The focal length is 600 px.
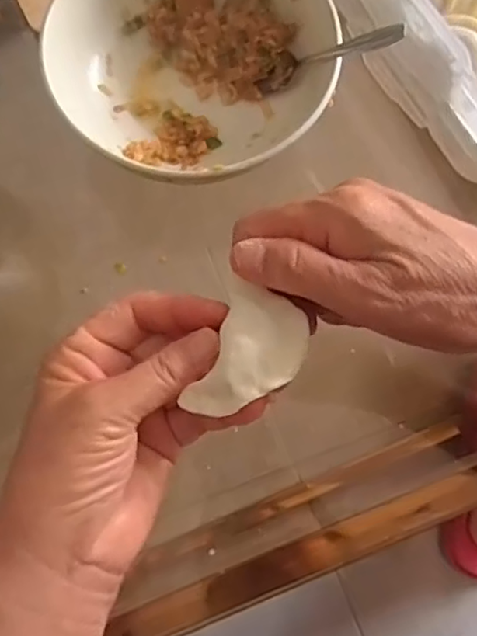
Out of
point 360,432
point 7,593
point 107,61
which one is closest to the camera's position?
point 7,593

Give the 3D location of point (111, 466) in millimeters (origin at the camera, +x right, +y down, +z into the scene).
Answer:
(-49, 57, 234)

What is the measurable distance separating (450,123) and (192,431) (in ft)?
0.852

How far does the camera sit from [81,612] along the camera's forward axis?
239 millimetres

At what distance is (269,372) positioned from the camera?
239mm

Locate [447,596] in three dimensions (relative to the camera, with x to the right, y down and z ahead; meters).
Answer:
(0.250, 0.334, 0.792)

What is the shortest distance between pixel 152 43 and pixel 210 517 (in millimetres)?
560

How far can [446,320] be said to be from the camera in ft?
0.749

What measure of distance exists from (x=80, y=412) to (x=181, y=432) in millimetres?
59

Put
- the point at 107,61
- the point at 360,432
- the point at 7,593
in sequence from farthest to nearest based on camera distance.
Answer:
1. the point at 360,432
2. the point at 107,61
3. the point at 7,593

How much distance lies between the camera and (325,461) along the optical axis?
30.07 inches

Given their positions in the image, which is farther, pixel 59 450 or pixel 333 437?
pixel 333 437

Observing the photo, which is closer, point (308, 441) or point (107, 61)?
point (107, 61)

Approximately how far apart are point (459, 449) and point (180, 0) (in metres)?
0.628

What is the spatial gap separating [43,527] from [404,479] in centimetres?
59.6

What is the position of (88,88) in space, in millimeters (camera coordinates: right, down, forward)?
(-98, -151, 373)

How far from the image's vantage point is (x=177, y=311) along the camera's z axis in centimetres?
26.0

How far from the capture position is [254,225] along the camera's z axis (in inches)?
9.89

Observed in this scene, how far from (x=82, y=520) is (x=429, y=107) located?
0.335 metres

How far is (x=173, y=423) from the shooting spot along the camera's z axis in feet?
0.897

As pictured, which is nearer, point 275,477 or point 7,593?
point 7,593

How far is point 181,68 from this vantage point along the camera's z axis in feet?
1.319

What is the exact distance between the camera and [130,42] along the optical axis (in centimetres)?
40.3
